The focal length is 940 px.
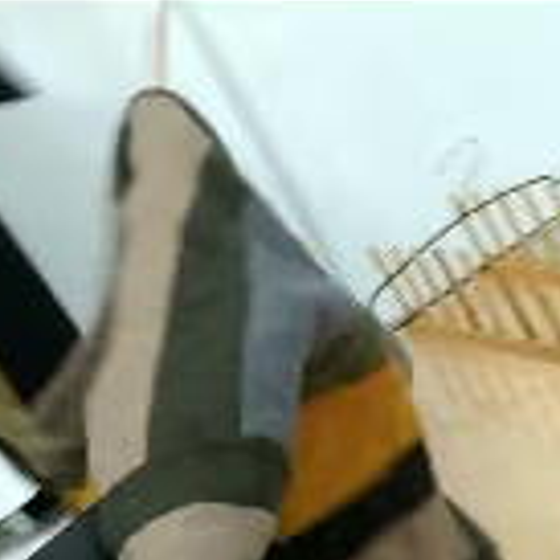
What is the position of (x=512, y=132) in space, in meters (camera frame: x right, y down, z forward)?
(0.230, -0.145, 1.005)

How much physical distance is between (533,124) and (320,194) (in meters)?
0.222

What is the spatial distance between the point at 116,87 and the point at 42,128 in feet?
0.274

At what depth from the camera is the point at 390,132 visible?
0.978 m

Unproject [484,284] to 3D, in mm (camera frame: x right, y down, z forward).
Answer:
(192, 6, 931)

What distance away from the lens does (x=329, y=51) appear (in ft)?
3.126

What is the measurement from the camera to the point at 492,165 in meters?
1.005

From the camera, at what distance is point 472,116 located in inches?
39.08

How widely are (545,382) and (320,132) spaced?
35.5 cm

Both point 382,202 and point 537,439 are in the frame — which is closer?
point 537,439

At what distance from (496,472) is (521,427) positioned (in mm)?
53

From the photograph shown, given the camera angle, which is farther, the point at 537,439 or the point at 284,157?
the point at 284,157

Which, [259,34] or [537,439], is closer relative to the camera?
[537,439]

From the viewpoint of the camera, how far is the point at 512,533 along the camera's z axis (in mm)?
583

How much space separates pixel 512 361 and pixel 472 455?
0.132m

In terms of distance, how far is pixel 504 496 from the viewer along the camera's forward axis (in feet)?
2.050

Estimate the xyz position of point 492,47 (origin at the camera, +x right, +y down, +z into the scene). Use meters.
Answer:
(0.203, -0.224, 0.986)

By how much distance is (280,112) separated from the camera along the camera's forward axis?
3.140 feet

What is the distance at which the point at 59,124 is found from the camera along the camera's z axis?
94.0 cm

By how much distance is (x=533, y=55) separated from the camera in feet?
3.274

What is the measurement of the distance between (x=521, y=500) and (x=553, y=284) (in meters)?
0.305
